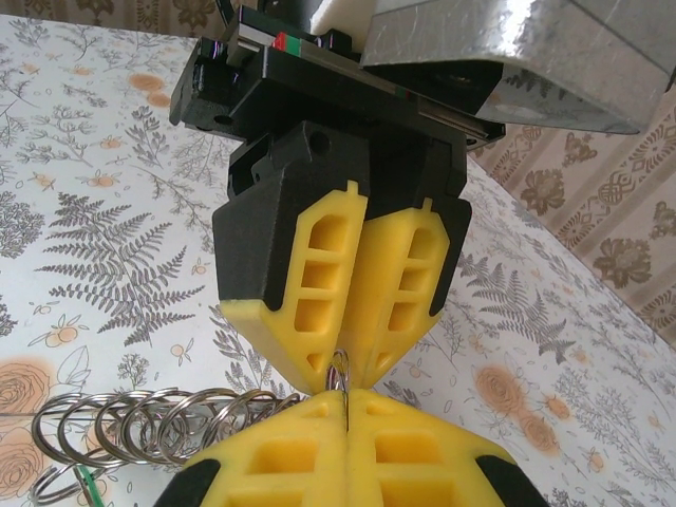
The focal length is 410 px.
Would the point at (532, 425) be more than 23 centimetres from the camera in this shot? yes
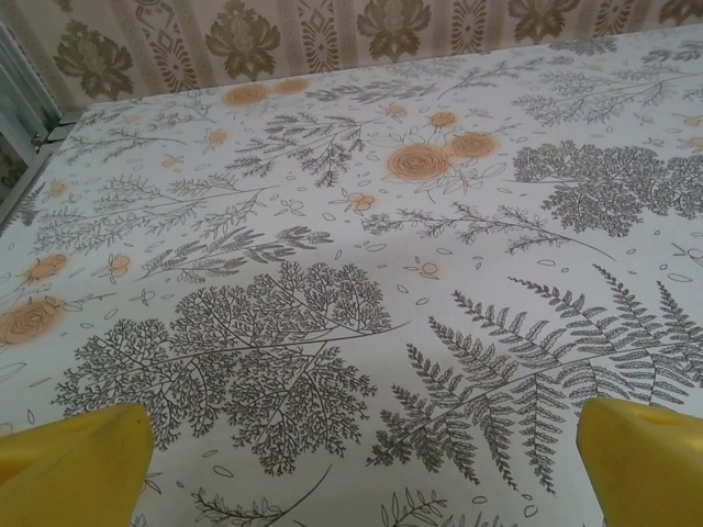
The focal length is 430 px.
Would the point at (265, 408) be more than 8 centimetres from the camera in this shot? yes
